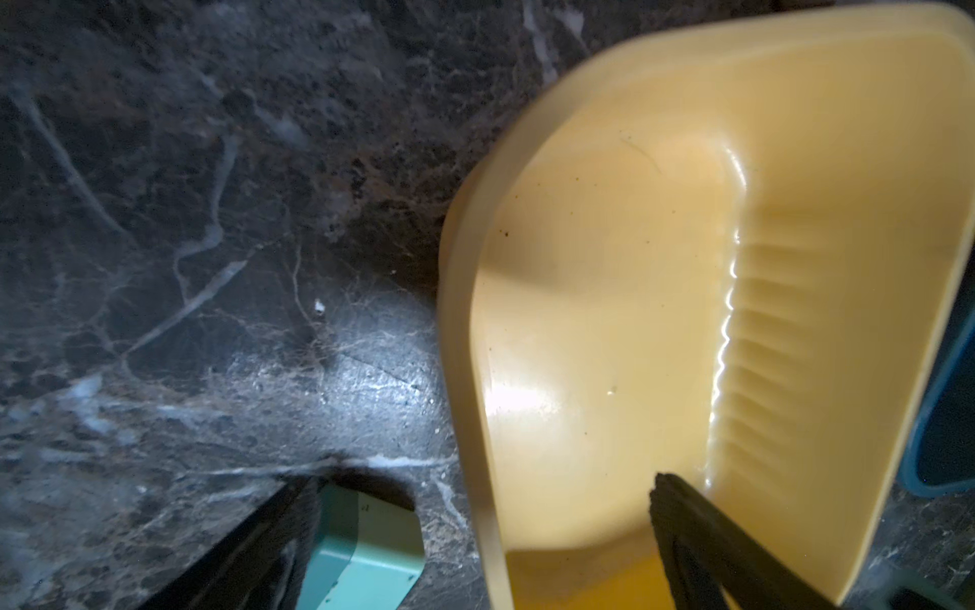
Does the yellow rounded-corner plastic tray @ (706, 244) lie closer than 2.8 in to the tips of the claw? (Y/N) N
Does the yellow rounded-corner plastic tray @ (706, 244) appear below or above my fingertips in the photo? above
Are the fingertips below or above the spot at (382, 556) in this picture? above
